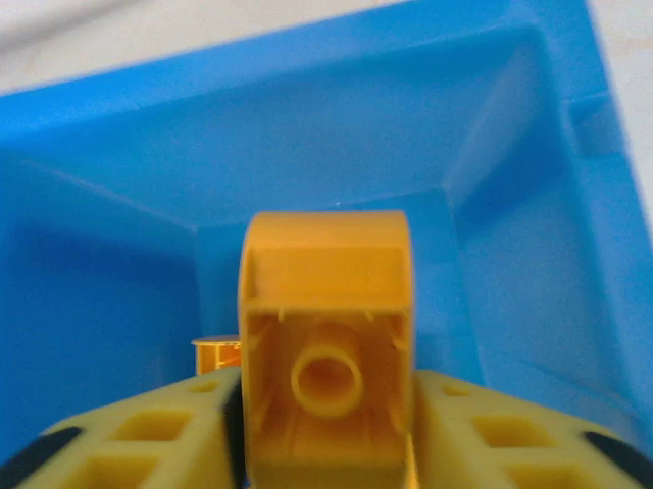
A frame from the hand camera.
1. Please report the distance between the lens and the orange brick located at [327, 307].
About 7.7 cm.
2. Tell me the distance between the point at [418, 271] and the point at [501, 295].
About 5.0 cm.
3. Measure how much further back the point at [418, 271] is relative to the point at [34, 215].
About 7.5 cm.
